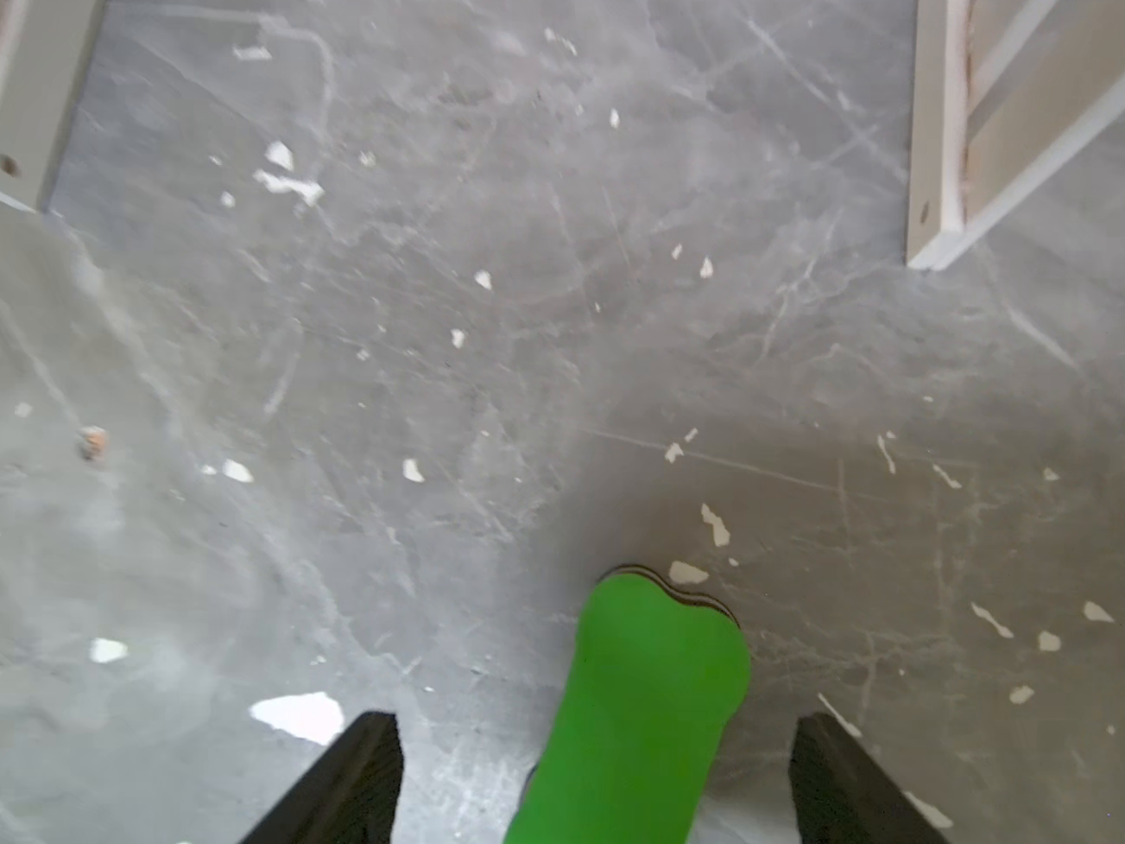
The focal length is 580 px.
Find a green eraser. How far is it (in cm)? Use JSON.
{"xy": [662, 659], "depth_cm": 13.1}
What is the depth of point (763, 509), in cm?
15.4
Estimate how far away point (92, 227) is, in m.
0.20
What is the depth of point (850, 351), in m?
0.16
